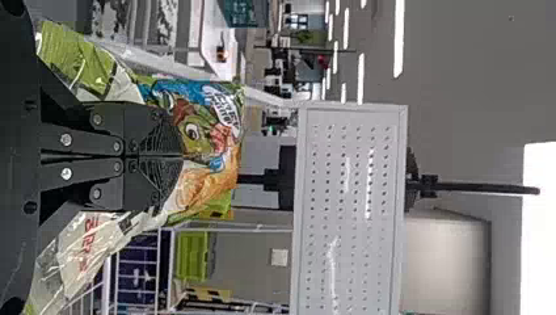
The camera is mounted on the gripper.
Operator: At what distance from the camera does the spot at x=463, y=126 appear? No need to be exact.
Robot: It's 251 centimetres away.
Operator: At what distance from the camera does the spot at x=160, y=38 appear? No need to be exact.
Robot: It's 256 centimetres away.
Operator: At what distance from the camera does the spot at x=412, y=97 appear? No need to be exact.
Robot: It's 361 centimetres away.
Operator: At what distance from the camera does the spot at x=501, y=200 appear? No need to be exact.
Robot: It's 198 centimetres away.
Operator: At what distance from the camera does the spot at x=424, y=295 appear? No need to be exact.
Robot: It's 206 centimetres away.
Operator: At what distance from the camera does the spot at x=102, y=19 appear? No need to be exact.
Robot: It's 183 centimetres away.
